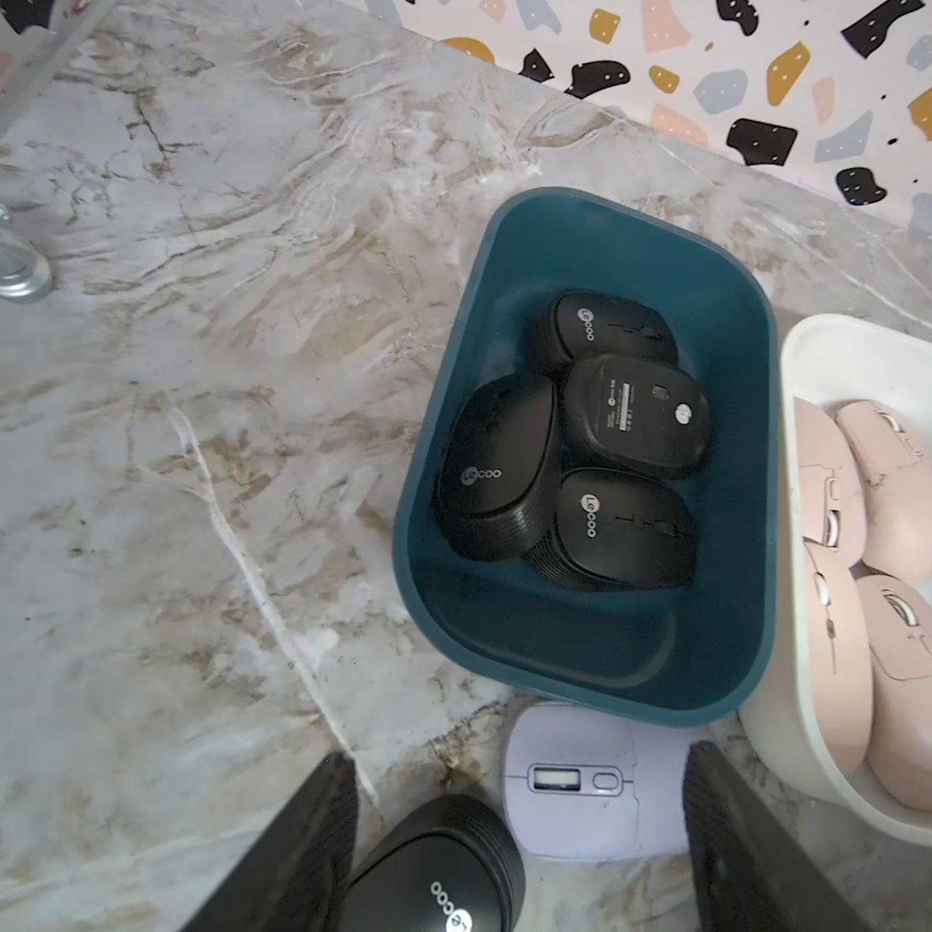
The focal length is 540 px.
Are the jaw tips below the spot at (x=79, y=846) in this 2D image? No.
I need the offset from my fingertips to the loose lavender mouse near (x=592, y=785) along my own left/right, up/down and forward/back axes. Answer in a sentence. Along the gripper's own axes, the loose lavender mouse near (x=592, y=785) is offset from the fingertips by 3.3 cm right, 11.6 cm down and 7.9 cm forward.
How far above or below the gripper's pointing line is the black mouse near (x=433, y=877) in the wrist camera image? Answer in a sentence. Aligning the fingers with the black mouse near (x=433, y=877), as seen in the wrist camera, takes a vertical move of 12.7 cm down.
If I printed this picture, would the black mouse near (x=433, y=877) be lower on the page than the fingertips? Yes.
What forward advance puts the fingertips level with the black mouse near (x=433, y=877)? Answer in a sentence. Depth-wise, along the approach, the black mouse near (x=433, y=877) lies in front of the fingers by 5.2 cm.
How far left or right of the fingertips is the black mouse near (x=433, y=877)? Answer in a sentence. The side offset from the fingertips to the black mouse near (x=433, y=877) works out to 2.9 cm left.
